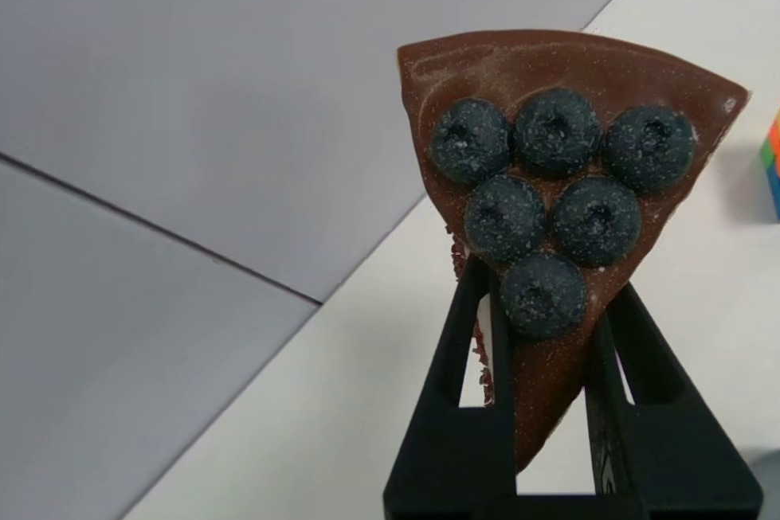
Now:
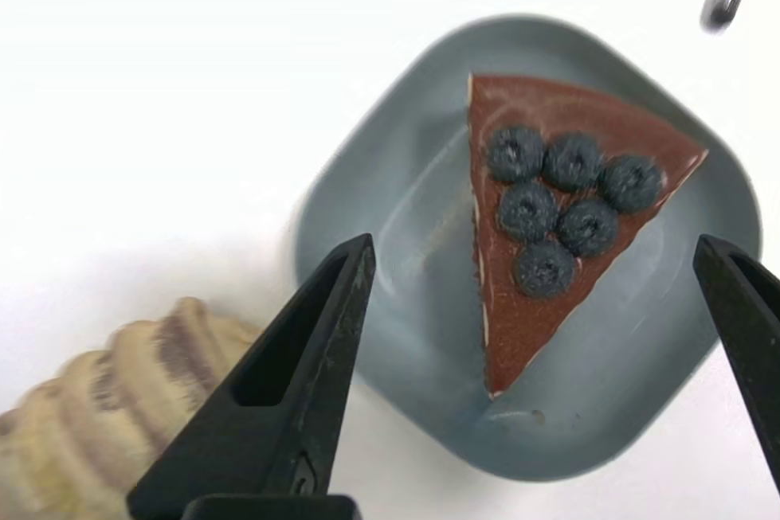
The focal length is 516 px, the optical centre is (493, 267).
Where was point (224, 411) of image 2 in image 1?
on the gripper
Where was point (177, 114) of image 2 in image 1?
[543, 468]
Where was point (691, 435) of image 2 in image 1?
out of view
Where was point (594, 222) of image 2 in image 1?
moved
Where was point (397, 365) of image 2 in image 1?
out of view
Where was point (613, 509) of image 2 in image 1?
out of view
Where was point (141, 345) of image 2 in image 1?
out of view
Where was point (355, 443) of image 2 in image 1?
out of view
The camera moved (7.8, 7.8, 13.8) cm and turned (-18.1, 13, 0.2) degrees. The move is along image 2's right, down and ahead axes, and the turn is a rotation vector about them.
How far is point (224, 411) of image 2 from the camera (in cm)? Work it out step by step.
In image 1: it moves with the camera, so can't triangulate
Estimated depth ≈ 7.4 cm
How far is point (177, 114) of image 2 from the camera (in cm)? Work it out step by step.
In image 1: (543, 468)
Lens distortion: small
Corrected for the turn = (543, 468) rotated by (18.1, -13, -0.2) degrees = (425, 296)
Parallax in x = 425 - 177 = 248 px
Pixels from centre = 425 - 493 = -68 px
Depth = (focal length × move right - pixels from centre × move ahead) / parallax = (516 × 7.8 - (-68) × 13.8) / 248 = (4024.8 - (-938.4)) / 248 = 4963.2 / 248 = 20.0 cm
